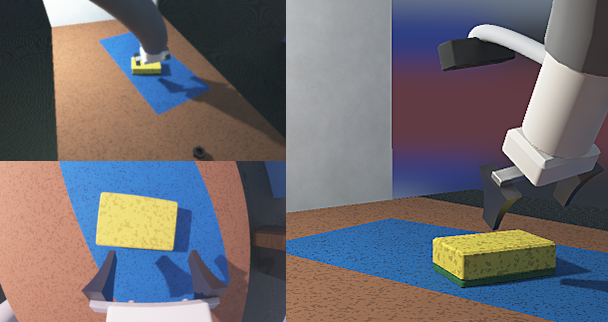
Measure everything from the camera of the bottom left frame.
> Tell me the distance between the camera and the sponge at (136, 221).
Approximately 15.8 cm.
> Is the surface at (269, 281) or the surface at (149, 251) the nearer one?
The surface at (149, 251).
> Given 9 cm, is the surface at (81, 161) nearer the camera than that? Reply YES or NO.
NO.
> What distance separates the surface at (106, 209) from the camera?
Approximately 15.0 cm.
